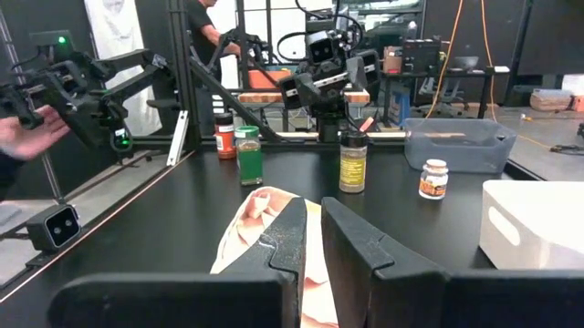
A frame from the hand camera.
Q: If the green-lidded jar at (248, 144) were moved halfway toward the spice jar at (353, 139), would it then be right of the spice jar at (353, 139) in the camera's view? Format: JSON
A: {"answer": "no"}
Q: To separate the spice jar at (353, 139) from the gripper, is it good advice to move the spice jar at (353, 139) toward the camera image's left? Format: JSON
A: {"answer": "no"}
